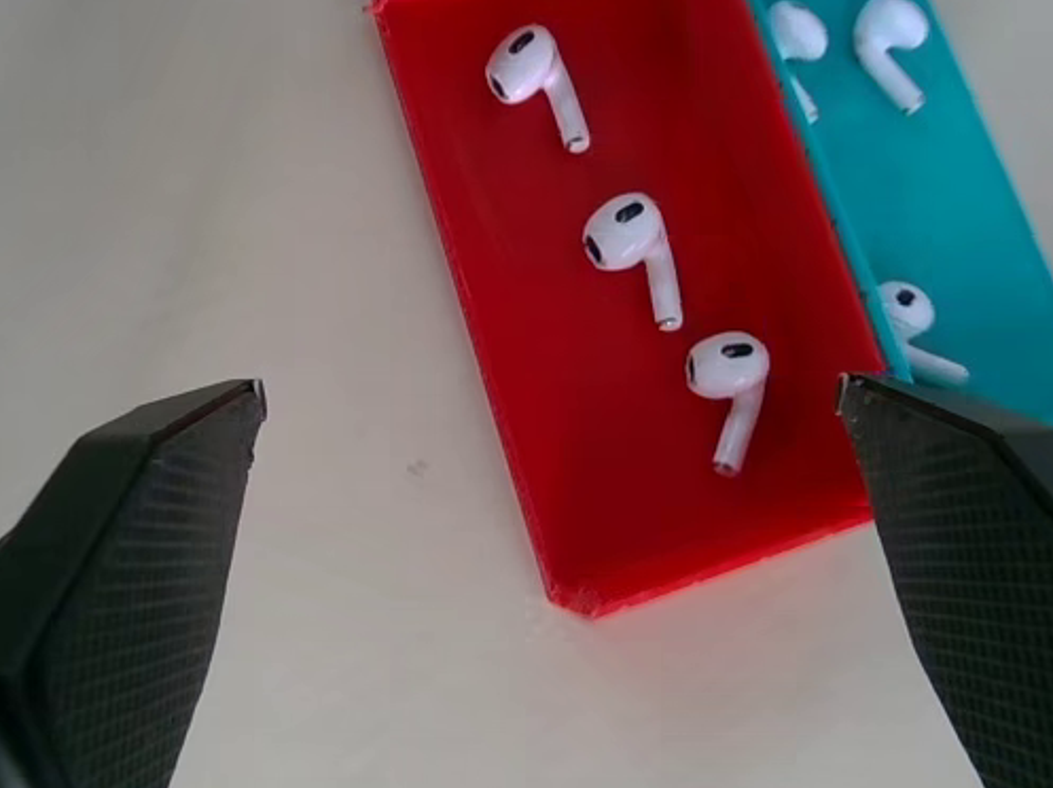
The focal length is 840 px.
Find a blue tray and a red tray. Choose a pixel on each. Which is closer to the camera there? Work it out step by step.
Blue tray: at (1003, 231), depth ≈ 26.3 cm
Red tray: at (484, 274), depth ≈ 23.5 cm
Depths: 23.5 < 26.3
Answer: red tray
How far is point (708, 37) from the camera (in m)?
0.245
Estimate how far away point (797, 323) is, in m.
0.234
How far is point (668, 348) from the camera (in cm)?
23.5
